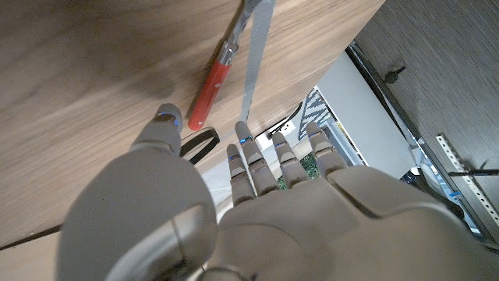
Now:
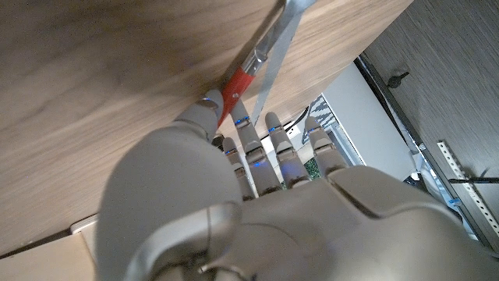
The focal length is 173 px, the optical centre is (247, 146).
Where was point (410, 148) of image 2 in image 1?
[409, 143]
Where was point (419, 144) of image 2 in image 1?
[417, 139]
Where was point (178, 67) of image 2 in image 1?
[157, 56]
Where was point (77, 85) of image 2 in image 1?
[64, 71]
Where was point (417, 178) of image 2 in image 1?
[417, 172]
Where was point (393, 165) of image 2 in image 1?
[392, 161]
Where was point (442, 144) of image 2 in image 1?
[441, 138]
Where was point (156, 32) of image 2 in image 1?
[131, 22]
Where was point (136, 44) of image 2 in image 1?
[114, 33]
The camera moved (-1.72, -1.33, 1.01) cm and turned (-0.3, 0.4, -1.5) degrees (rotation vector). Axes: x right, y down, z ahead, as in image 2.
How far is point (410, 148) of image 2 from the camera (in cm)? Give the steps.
Same point in image 1: (409, 143)
Lens distortion: small
Corrected for the turn = (409, 143) rotated by (0.3, -0.4, 1.5) degrees = (407, 146)
Disparity in x = 407 - 410 = -3 px, too small to triangulate
Depth ≈ 157.3 cm
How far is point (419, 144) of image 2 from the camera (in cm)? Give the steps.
Same point in image 1: (417, 139)
Lens distortion: small
Corrected for the turn = (417, 139) rotated by (0.3, -0.4, 1.5) degrees = (415, 143)
Disparity in x = 415 - 419 = -4 px, too small to triangulate
Depth ≈ 149.8 cm
